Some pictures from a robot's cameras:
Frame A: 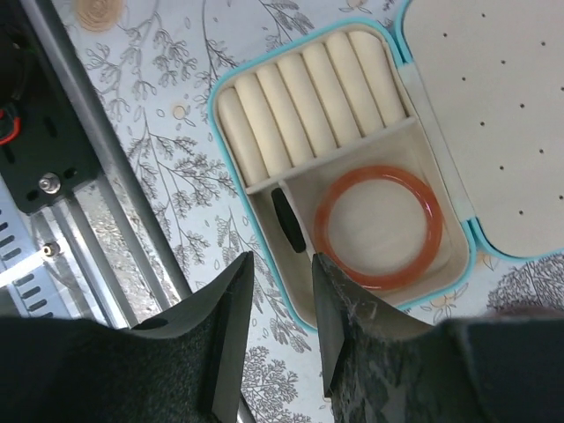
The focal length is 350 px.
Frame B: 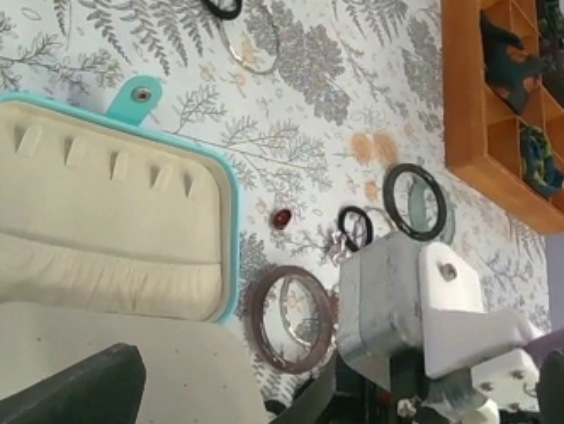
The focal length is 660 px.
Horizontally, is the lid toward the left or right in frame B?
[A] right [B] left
B
